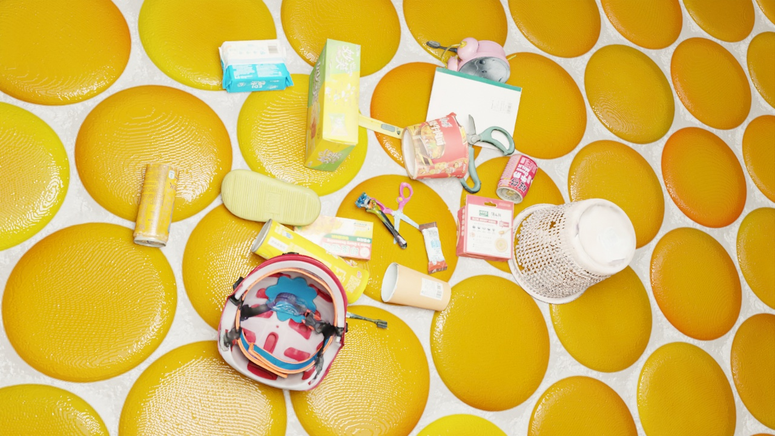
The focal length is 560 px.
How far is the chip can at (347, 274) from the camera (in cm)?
102.5
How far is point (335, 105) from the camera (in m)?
1.050
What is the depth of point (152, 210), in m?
0.966
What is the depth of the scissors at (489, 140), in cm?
121.4
